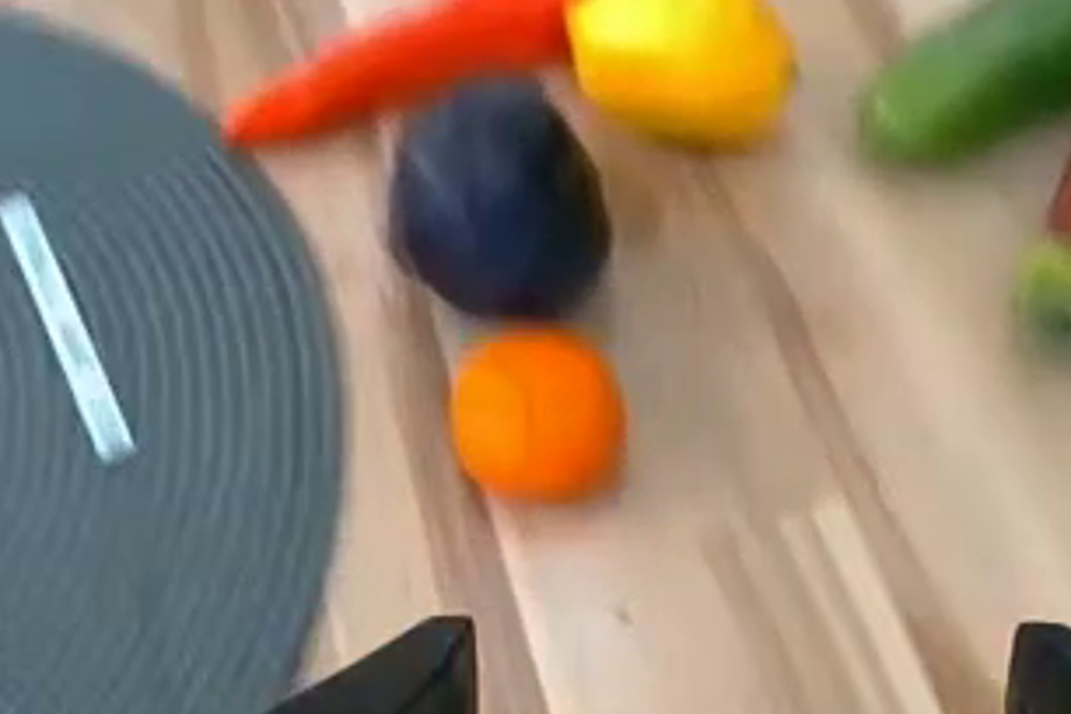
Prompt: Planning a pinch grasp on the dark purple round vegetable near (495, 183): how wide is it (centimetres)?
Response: 5.2

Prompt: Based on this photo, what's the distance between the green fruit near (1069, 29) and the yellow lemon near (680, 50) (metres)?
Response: 0.118

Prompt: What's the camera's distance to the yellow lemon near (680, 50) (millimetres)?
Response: 316

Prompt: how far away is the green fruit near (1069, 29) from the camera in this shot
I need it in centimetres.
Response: 33.5

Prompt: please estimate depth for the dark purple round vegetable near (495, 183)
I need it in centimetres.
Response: 27.3

